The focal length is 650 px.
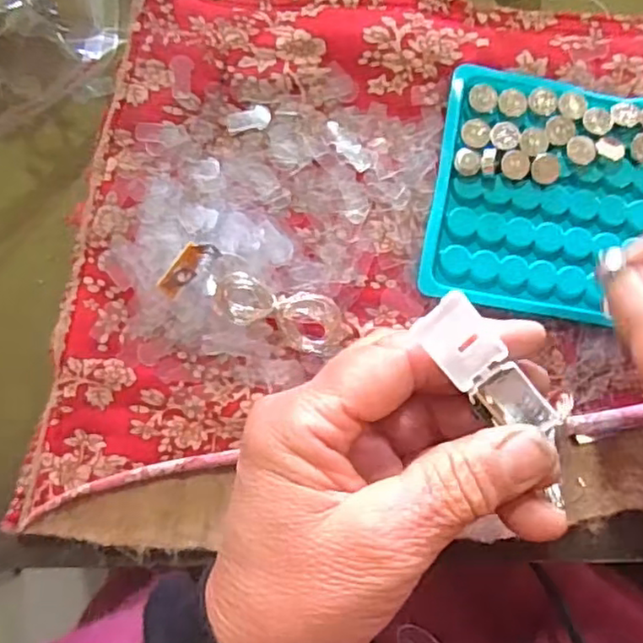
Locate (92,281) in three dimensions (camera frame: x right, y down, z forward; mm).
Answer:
(-93, -16, 258)

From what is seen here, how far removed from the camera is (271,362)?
25.9 cm

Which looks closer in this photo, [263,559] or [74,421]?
[263,559]

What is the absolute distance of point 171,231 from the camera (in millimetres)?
257

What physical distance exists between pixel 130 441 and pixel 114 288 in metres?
0.06

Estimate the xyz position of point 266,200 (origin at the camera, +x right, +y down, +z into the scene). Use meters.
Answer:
(-0.023, -0.049, 0.262)

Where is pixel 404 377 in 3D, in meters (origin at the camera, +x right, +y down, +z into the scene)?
(0.026, 0.018, 0.201)

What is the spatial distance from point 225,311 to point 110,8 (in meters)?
0.14

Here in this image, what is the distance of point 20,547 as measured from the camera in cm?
25.6

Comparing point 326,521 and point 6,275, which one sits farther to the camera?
point 6,275

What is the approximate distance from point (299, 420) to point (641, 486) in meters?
0.15

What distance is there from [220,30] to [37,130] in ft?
0.29

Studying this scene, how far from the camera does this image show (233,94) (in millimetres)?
267

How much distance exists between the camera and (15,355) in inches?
10.33

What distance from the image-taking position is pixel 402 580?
18.0 cm

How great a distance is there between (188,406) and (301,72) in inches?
5.62

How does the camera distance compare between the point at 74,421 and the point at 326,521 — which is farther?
the point at 74,421

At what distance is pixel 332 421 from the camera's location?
0.640 ft

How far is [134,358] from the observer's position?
25.5cm

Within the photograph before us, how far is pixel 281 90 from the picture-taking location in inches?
10.51

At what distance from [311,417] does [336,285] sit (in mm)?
79
